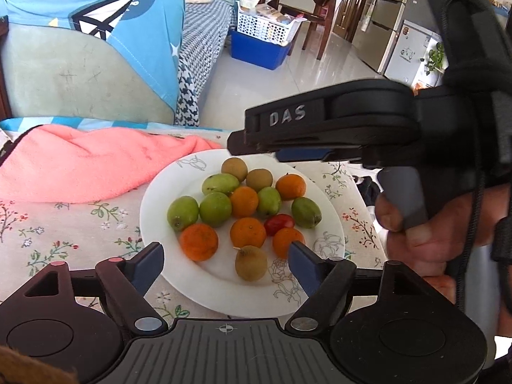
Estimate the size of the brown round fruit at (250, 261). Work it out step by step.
Physical span: about 2.9 cm
Edge pixels: (248, 281), (253, 246)
Span in pixels = sqrt((253 - 248)^2 + (281 - 246)^2) = 35 px
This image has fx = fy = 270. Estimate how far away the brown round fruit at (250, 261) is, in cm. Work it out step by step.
Depth = focal length * physical span / span in pixels = 270 * 2.9 / 35 = 22.4 cm
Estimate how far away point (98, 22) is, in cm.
27.9
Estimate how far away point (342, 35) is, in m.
3.795
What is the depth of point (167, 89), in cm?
36.5
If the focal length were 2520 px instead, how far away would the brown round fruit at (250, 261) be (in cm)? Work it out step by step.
Depth = focal length * physical span / span in pixels = 2520 * 2.9 / 35 = 208.8 cm
